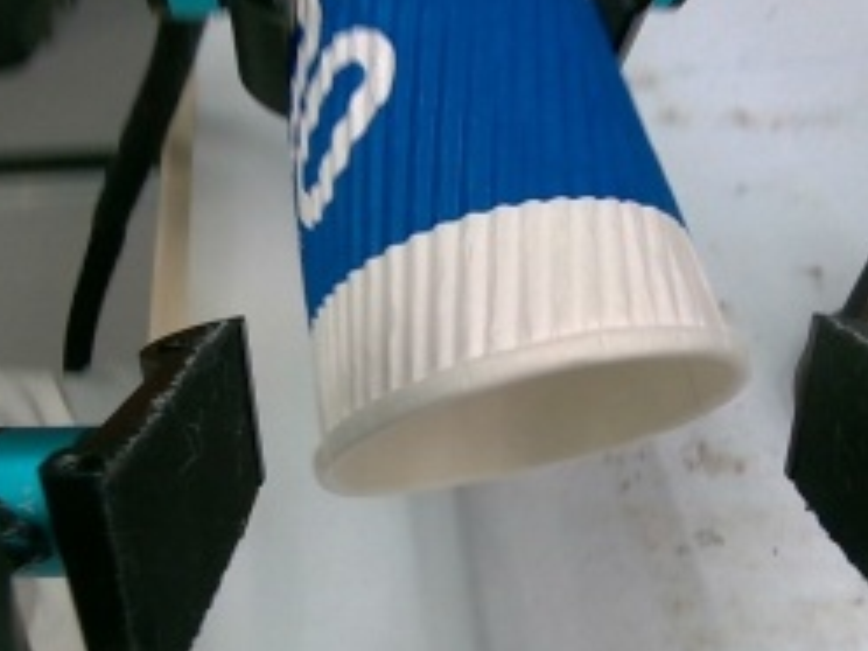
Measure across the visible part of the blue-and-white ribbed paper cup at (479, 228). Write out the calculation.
Real size ≈ 5.5 cm
Edge pixels: (303, 242), (676, 214)
Size in the image = √((676 − 303)² + (242 − 214)²) = 374 px
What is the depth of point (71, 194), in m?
1.326
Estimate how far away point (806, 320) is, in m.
0.302
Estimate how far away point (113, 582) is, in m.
0.070
